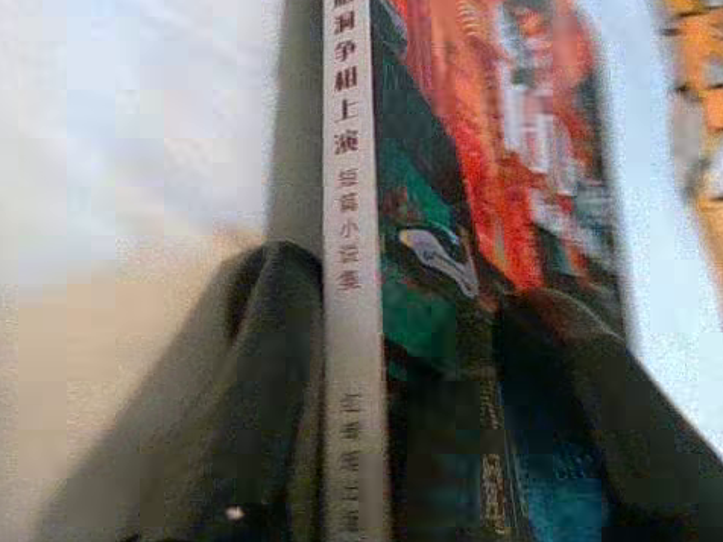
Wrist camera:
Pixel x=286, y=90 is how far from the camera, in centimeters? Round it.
Roughly 11 cm from the viewpoint.
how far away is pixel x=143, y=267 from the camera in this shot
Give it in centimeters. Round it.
9 cm.
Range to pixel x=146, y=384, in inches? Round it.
It's about 3 in away.
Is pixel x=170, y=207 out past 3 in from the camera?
Yes
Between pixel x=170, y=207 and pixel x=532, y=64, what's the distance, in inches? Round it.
Around 5 in, point to point.
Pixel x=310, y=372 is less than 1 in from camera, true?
No
